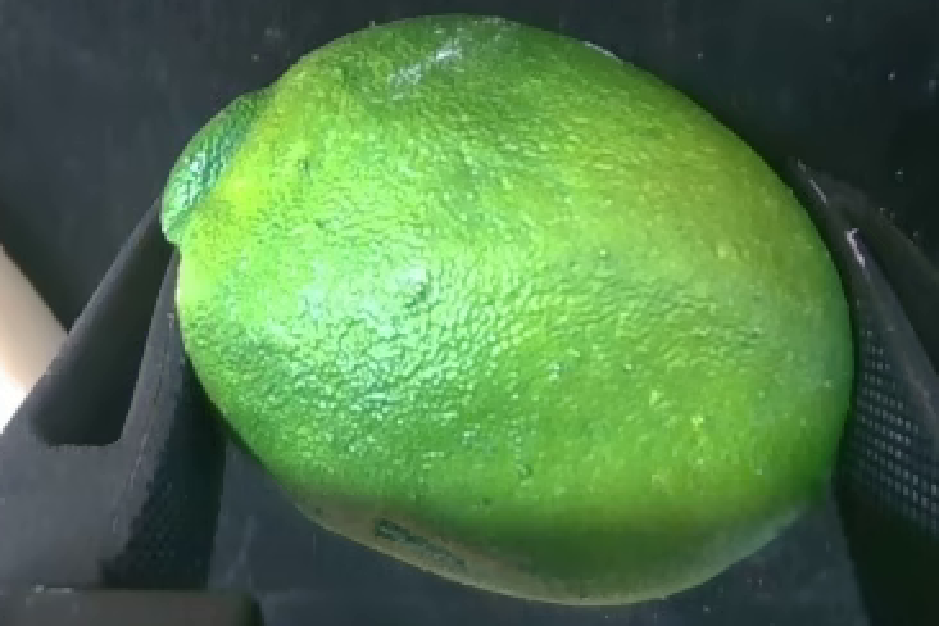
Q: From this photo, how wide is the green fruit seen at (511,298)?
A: 72 mm
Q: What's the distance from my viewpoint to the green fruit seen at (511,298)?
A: 78 mm
